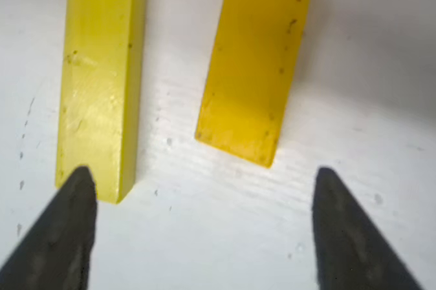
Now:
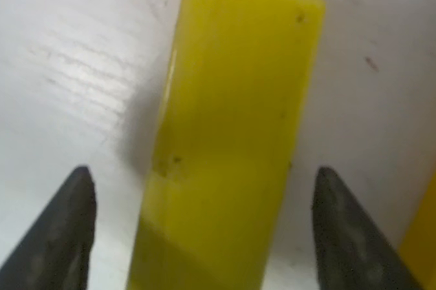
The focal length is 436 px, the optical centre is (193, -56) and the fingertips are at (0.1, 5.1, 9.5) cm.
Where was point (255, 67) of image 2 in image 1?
out of view
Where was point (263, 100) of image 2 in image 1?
[113, 12]
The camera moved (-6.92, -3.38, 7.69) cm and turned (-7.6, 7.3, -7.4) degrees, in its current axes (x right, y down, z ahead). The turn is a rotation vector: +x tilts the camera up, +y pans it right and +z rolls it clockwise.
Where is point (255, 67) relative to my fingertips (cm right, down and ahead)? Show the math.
In image 1: out of view, so can't triangulate
Depth ~ 9.2 cm
Right of the camera ~ 1.3 cm
Down from the camera ~ 2.4 cm
Offset = (right, down, depth) - fingertips = (1.3, 2.4, 9.2) - (0.1, 5.1, 9.5) = (1.2, -2.7, -0.3) cm
If I closed now, would that point be between the fingertips? no
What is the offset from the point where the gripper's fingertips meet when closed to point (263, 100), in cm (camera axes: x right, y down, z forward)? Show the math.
In image 1: (113, 12)
Lens distortion: small
Without the rotation = (113, 12) rotated by (7.6, -7.3, 7.4) degrees = (50, -60)
Parallax in x = 50 - 263 = -213 px
Pixels from centre = 50 - 193 = -143 px
Depth = (focal length * move right - pixels from centre * move ahead) / parallax = (436 * (-6.92) - (-143) * 7.69) / (-213) = (-3017.12 - (-1099.67)) / (-213) = -1917.45 / (-213) = 9.0 cm
Right of the camera ~ 1.5 cm
Down from the camera ~ 3.0 cm
Offset = (right, down, depth) - fingertips = (1.5, 3.0, 9.0) - (0.1, 5.1, 9.5) = (1.4, -2.1, -0.5) cm
If I closed now, would that point be between the fingertips? no
